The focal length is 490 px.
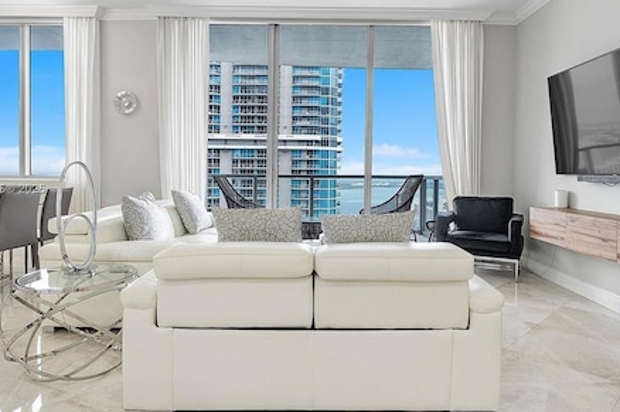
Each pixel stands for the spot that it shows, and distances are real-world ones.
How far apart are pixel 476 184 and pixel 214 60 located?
369 cm

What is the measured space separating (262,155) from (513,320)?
11.4 ft

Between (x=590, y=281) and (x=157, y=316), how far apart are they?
374cm

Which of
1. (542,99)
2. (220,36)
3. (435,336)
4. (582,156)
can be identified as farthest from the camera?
(220,36)

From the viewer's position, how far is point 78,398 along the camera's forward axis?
2275 mm

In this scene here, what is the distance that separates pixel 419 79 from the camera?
6.73 meters

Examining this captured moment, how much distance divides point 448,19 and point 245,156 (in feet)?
9.68

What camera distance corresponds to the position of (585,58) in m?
4.24

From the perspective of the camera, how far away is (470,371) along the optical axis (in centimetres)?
201

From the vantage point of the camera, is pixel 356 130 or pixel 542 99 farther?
pixel 356 130

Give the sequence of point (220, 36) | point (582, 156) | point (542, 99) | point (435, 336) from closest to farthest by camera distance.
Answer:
point (435, 336) → point (582, 156) → point (542, 99) → point (220, 36)

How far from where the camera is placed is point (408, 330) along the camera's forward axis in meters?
2.01

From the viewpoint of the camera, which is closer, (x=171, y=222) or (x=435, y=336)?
(x=435, y=336)

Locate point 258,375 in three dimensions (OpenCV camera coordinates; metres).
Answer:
(-0.21, 0.68, 2.01)

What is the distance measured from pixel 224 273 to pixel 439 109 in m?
4.40

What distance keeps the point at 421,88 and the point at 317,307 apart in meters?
5.39

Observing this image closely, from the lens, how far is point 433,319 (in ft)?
6.58

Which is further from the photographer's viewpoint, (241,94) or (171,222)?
(241,94)

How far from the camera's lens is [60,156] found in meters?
6.11

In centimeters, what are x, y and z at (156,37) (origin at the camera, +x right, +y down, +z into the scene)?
(-181, -199, 577)

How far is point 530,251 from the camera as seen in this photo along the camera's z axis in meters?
5.36

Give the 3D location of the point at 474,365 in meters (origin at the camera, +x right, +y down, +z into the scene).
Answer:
(0.67, 0.65, 2.01)

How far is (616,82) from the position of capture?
3.56 meters
